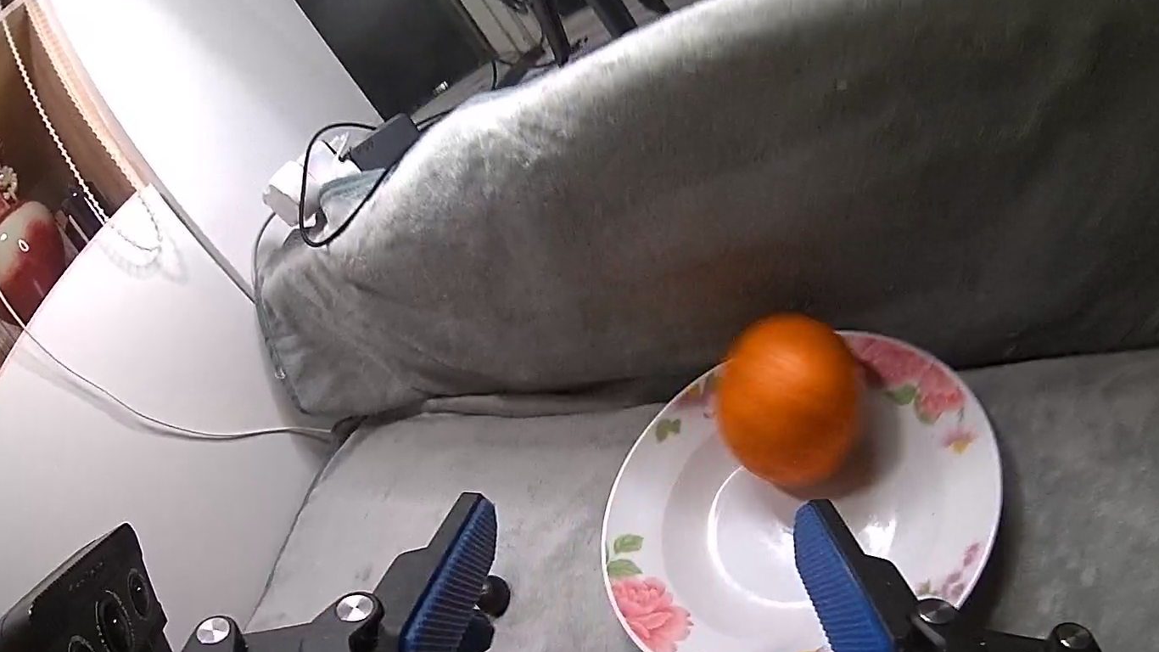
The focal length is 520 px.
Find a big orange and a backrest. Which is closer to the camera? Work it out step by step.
Big orange: pixel (790, 375), depth: about 19.6 cm
Backrest: pixel (993, 145), depth: about 14.8 cm
Depths: 14.8 < 19.6
Answer: backrest
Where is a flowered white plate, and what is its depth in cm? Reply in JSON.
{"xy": [696, 559], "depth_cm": 23.3}
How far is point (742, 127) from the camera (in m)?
0.180
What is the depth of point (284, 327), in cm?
45.3
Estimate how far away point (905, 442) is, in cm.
21.1
